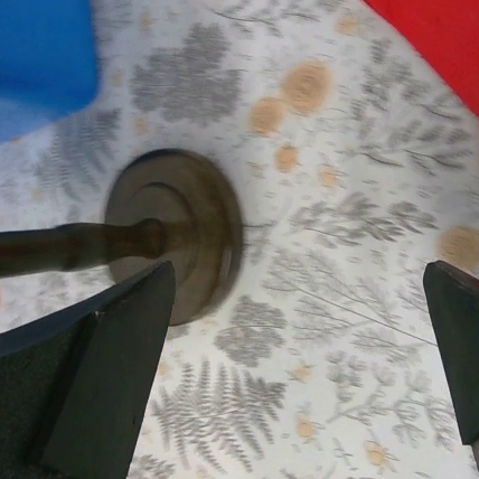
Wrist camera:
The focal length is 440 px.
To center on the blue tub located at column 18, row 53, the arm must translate left.
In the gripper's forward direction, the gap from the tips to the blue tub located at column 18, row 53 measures 27.5cm.
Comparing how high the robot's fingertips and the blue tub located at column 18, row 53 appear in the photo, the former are lower.
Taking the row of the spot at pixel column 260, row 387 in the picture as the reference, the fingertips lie above it.
